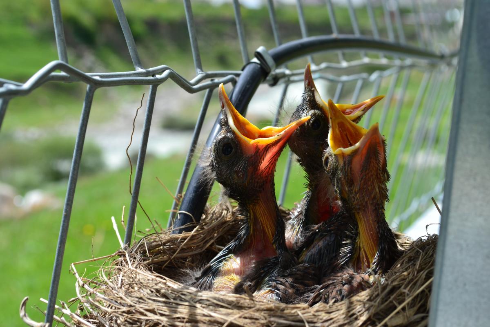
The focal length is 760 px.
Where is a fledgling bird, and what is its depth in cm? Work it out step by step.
Position in the image: (258, 209)
Opposite edges: (221, 84), (259, 296)
Span in the image = sqrt((259 - 221)^2 + (296 - 84)^2) = 215 px
Physical span: about 12.7 cm
Depth = focal length * physical span / span in the image = 760 * 12.7 / 215 = 44.9 cm
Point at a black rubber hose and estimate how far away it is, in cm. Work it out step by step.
Position in the image: (253, 82)
Opposite edges: (173, 231), (365, 37)
Span in the image = sqrt((365 - 173)^2 + (231 - 37)^2) = 273 px
Physical span: about 17.7 cm
Depth = focal length * physical span / span in the image = 760 * 17.7 / 273 = 49.3 cm
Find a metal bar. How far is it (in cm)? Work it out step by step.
Position in the image: (140, 166)
Opposite edges: (127, 245), (153, 85)
Span in the image = sqrt((153 - 127)^2 + (245 - 85)^2) = 162 px
Physical span: about 8.8 cm
Depth = focal length * physical span / span in the image = 760 * 8.8 / 162 = 41.3 cm
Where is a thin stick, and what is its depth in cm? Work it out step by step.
Position in the image: (93, 259)
Opposite edges: (71, 263), (113, 255)
Span in the image = sqrt((113 - 71)^2 + (263 - 255)^2) = 43 px
Physical span: about 2.4 cm
Depth = focal length * physical span / span in the image = 760 * 2.4 / 43 = 42.4 cm
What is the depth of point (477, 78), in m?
0.304
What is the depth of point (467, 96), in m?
0.305
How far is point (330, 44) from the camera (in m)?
0.570
